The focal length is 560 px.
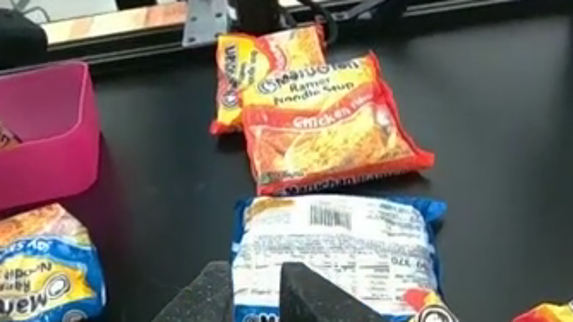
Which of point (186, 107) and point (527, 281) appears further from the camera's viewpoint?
point (186, 107)

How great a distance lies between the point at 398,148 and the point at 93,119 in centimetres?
26.6

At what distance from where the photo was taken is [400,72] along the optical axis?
56.4cm

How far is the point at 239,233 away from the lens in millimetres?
386

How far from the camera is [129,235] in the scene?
42.3 cm

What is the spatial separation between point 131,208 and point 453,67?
331 millimetres

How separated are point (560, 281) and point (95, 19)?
62.5 centimetres

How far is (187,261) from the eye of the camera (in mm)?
397

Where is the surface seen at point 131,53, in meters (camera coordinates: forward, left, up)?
(0.631, 0.181, 0.124)

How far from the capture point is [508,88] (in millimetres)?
527

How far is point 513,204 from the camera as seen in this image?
41.6cm

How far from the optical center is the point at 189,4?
703 mm

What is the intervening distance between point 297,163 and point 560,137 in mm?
208

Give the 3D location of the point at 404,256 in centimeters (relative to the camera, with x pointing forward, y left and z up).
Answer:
(36.1, -7.2, -6.0)

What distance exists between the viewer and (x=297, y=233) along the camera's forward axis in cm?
37.0

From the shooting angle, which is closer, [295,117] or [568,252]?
[568,252]

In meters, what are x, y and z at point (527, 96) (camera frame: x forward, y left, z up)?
(0.515, -0.204, 0.055)

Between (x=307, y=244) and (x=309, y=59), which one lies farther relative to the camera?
(x=309, y=59)

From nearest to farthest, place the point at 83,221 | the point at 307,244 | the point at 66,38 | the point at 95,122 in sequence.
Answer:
the point at 307,244 < the point at 83,221 < the point at 95,122 < the point at 66,38

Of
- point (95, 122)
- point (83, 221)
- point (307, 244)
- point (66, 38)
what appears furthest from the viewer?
point (66, 38)

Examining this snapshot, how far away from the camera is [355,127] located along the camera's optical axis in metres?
0.44

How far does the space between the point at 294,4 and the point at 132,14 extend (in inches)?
8.99
